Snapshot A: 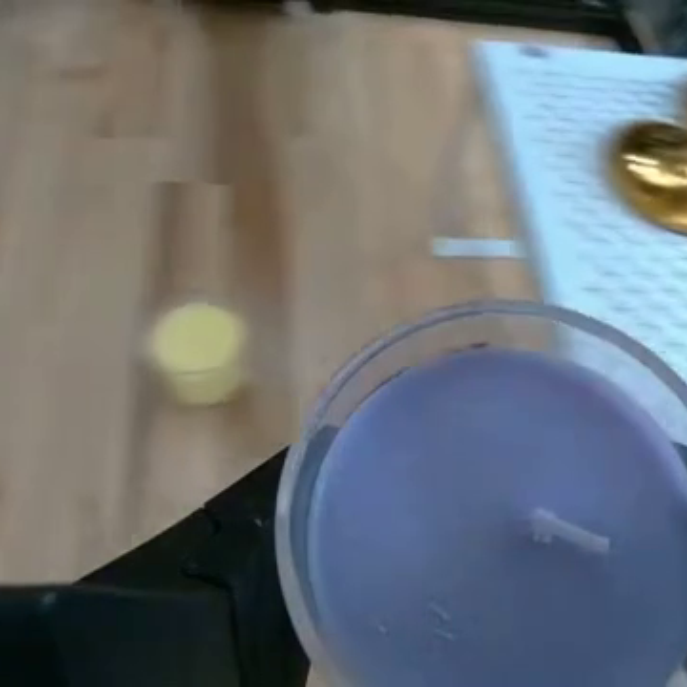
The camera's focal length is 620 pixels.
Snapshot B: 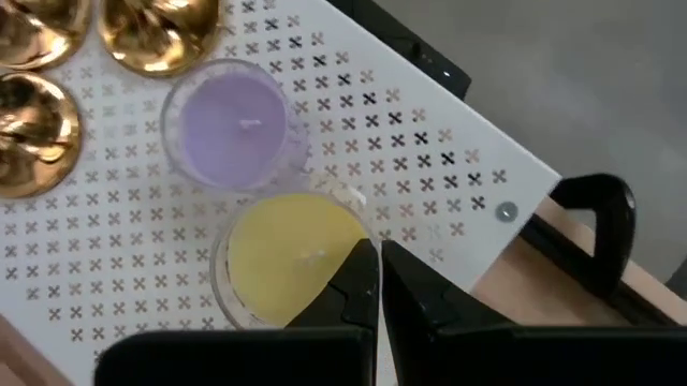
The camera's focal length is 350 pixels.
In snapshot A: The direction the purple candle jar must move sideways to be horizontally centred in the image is left.
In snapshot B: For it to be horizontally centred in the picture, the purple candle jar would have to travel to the right.
